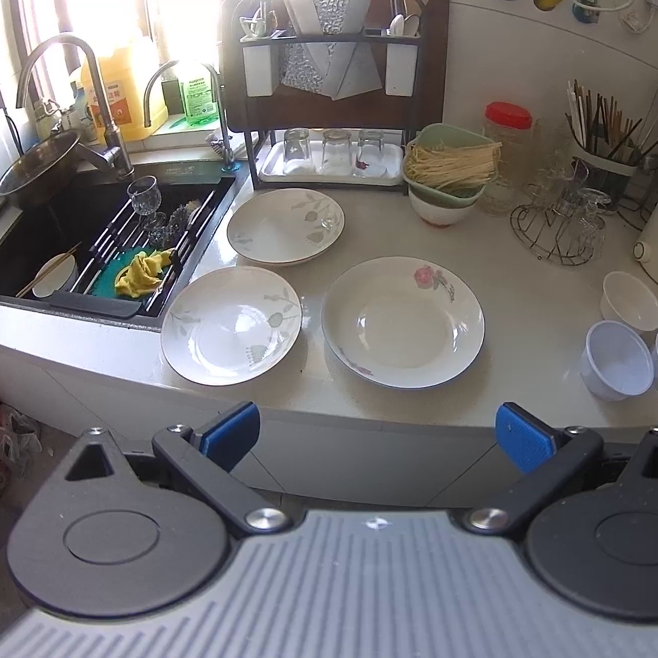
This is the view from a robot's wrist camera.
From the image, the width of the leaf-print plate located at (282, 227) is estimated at 7.2 inches.
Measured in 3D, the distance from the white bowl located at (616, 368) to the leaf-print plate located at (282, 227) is 21.9 inches.
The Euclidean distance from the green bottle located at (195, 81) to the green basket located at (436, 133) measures 22.1 inches.
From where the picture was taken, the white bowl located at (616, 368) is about 18.0 inches away.
